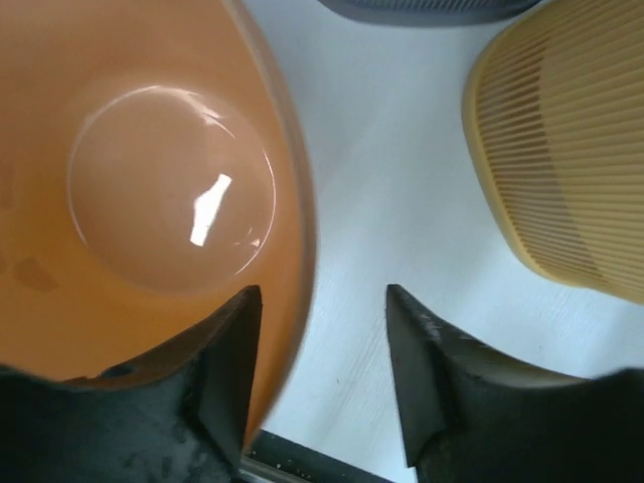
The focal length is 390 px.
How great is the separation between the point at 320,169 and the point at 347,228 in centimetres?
5.8

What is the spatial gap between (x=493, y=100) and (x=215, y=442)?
303 mm

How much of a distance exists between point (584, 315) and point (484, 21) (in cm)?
28.5

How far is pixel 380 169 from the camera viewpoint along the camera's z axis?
13.69 inches

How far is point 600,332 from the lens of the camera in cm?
37.8

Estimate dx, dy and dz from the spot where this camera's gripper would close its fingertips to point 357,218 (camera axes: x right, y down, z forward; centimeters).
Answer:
(2.9, -3.9, 20.5)

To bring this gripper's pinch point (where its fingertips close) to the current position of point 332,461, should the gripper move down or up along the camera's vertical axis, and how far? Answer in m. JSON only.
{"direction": "down", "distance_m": 0.205}

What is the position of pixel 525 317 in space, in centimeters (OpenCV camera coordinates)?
(18.9, 7.4, 37.4)

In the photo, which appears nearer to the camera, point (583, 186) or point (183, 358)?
point (183, 358)

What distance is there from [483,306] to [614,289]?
0.13 metres

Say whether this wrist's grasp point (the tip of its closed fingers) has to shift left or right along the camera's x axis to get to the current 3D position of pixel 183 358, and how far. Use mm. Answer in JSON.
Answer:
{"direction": "left", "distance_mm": 27}

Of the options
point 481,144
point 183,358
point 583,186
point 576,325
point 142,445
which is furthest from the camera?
point 576,325

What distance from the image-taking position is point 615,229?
0.747 ft

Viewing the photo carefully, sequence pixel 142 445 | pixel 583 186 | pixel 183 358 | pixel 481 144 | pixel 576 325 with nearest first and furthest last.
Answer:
pixel 142 445
pixel 183 358
pixel 583 186
pixel 481 144
pixel 576 325

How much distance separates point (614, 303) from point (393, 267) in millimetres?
219

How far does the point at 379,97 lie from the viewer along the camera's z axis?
13.31 inches

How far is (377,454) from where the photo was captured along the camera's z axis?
393 mm

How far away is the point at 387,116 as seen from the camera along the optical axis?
1.118ft

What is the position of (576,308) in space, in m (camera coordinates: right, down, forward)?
(0.238, 0.065, 0.373)

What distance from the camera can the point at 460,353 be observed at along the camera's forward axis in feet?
0.27

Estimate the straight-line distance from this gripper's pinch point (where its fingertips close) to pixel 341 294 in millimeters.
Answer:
218

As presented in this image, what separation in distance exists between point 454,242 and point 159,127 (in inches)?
10.82

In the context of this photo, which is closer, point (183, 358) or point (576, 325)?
point (183, 358)

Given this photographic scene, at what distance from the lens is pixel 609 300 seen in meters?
0.37

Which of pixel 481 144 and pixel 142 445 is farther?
pixel 481 144

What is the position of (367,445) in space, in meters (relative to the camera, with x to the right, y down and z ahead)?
(0.040, 0.205, 0.391)

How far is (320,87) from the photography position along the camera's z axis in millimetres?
335
